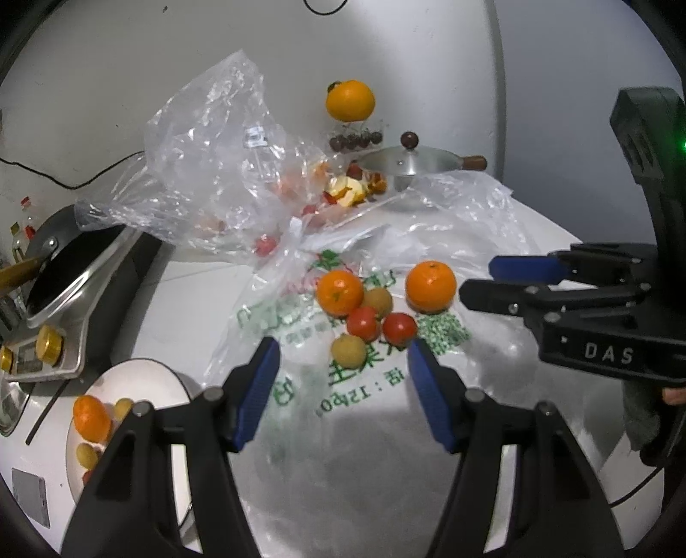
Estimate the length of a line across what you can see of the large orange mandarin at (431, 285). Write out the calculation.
Actual size ≈ 4.4 cm
Endpoints: (431, 260), (431, 313)
Apparent size = 313 - 260 = 53 px
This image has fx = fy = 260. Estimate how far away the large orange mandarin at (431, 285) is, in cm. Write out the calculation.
Distance = focal length · actual size / apparent size = 260 · 4.4 / 53 = 21.6 cm
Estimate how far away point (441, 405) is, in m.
0.068
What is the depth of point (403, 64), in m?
0.488
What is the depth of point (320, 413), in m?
0.165
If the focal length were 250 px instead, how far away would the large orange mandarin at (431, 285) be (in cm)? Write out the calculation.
Distance = focal length · actual size / apparent size = 250 · 4.4 / 53 = 20.8 cm
